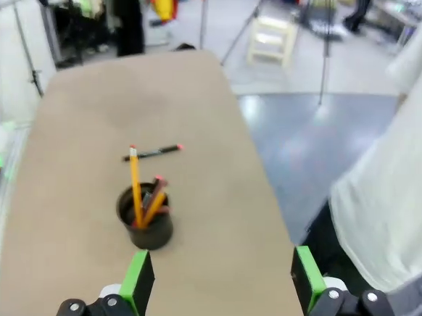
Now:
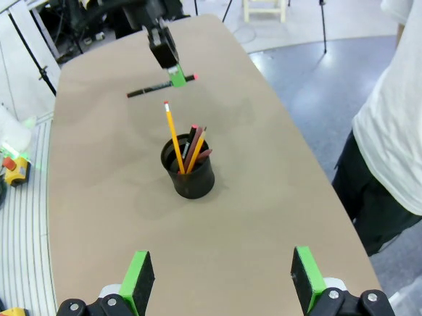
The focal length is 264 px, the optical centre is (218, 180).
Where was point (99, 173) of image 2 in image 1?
[59, 201]
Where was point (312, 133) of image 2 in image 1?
[292, 186]
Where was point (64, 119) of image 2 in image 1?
[38, 134]
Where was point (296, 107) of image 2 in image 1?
[280, 157]
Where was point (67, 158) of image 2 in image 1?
[32, 177]
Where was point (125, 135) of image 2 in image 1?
[92, 167]
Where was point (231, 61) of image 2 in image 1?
[217, 106]
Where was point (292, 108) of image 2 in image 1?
[276, 157]
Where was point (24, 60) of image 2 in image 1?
[22, 57]
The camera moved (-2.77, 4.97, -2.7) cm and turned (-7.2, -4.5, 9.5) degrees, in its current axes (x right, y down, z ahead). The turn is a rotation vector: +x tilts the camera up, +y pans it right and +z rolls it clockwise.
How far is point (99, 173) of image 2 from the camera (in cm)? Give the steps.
In image 1: (59, 201)
Lens distortion: too large to triangulate
Depth ≈ 55.0 cm
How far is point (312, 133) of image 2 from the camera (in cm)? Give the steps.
In image 1: (292, 186)
Lens distortion: too large to triangulate
Depth ≈ 172.1 cm
